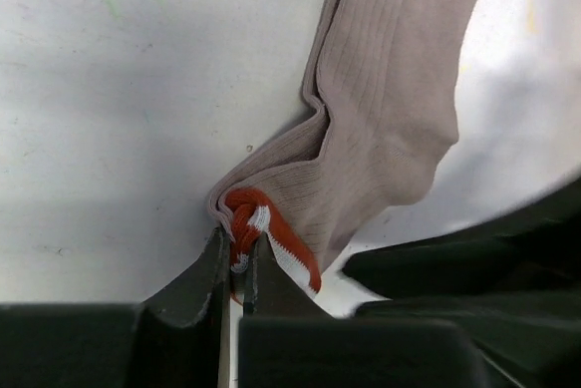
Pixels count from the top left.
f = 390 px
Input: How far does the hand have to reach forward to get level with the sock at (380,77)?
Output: 6.7 centimeters.
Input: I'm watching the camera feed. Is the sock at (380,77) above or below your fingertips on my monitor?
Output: Above.
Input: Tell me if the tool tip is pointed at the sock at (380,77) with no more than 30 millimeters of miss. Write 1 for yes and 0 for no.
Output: 0
